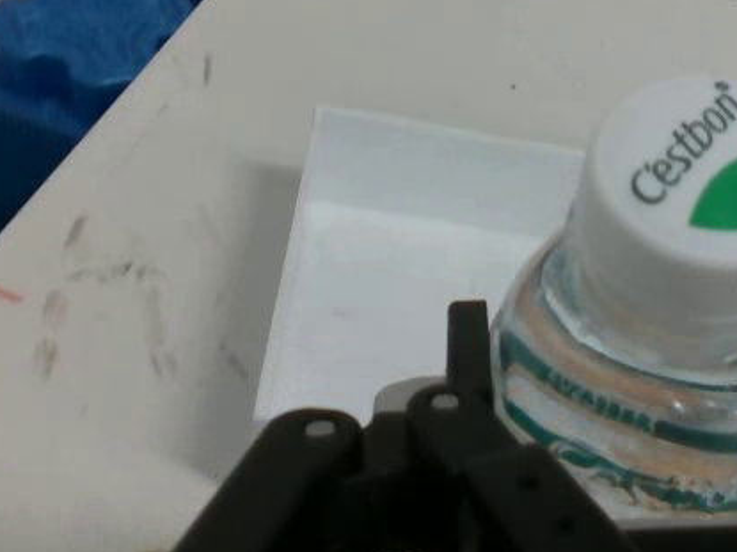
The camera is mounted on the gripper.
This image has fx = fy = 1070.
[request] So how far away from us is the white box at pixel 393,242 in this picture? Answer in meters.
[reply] Around 0.63 m.
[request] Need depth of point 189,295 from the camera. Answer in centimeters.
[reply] Depth: 59 cm.
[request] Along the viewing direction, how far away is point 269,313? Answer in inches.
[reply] It's roughly 23 in from the lens.
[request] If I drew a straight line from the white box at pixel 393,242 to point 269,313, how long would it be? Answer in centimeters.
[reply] Best guess: 9 cm.
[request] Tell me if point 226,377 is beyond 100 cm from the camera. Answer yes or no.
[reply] No.
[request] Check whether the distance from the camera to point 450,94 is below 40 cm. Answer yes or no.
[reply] No.
